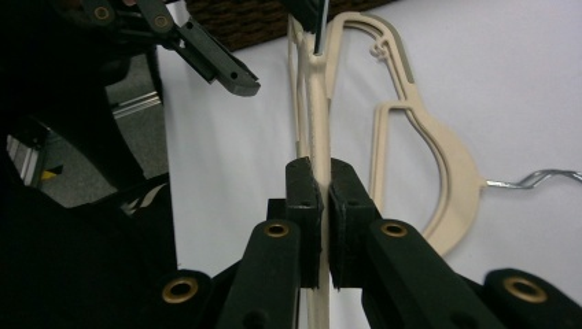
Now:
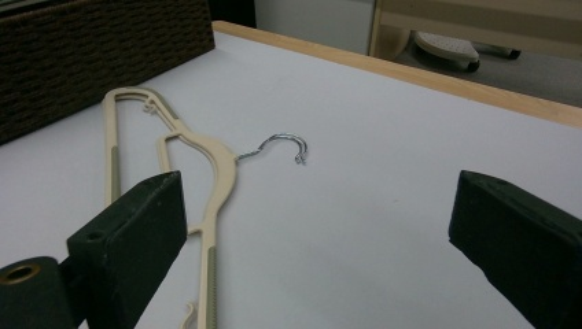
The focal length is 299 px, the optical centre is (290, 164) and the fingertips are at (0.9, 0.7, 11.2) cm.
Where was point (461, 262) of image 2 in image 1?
out of view
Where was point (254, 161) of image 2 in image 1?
[511, 198]
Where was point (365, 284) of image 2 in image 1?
out of view
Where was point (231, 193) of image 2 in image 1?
[457, 245]
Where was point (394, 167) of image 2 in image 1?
out of view
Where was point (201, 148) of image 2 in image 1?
[432, 144]
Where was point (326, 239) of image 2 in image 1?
out of view
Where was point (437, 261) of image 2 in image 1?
out of view
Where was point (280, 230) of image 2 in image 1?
out of view
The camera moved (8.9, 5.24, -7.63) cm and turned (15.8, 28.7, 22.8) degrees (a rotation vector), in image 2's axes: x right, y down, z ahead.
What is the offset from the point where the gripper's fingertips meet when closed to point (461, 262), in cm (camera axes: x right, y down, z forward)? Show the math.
Match in image 1: out of view, so can't triangulate
Estimated depth ≈ 23.2 cm
Right of the camera ≈ 13.4 cm
Down from the camera ≈ 7.7 cm
Offset = (right, down, depth) - fingertips = (13.4, 7.7, 23.2) - (0.9, 0.7, 11.2) = (12.5, 7.0, 12.0) cm
Would closing now pinch that exact spot? no
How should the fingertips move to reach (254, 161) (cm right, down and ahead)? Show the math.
Match in image 1: (511, 198)
Lens distortion: small
Without the rotation = (511, 198) rotated by (-15.8, -28.7, -22.8) degrees = (348, 221)
Shift in x = 348 - 254 = 94 px
Pixels from centre = 348 - 290 = 58 px
Depth = (focal length * move right - pixels from centre * move ahead) / shift = (299 * 8.9 - 58 * (-7.63)) / 94 = (2661.1 - (-442.54)) / 94 = 3103.64 / 94 = 33.0 cm
Right of the camera = (x - centre x) * depth / focal length = (254 - 290) * 33.0 / 299 = -4.0 cm
Down from the camera = (y - centre y) * depth / focal length = (161 - 164) * 33.0 / 299 = -0.3 cm
Offset = (right, down, depth) - fingertips = (-4.0, -0.3, 33.0) - (0.9, 0.7, 11.2) = (-4.9, -1.0, 21.8) cm
Would closing now pinch that exact spot? no
